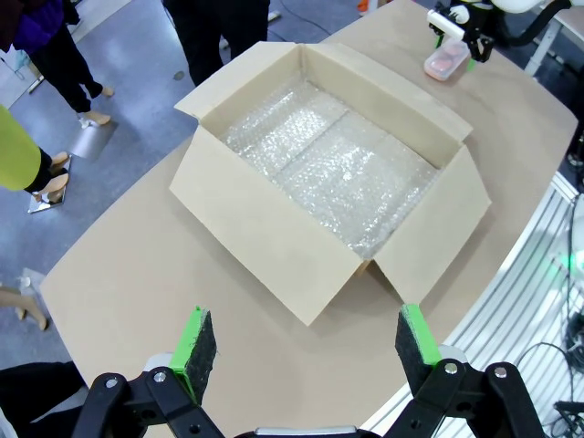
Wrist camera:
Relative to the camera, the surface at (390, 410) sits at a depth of 530 mm.
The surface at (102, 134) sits 1824 mm from the camera.
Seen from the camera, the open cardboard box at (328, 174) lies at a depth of 568 mm.
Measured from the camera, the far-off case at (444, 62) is 640 mm away.
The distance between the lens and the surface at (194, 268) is 537 mm.
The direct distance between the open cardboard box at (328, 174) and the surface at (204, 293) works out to 291 mm.
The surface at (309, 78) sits 630 mm from the camera.
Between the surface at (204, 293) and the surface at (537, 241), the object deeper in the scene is the surface at (537, 241).
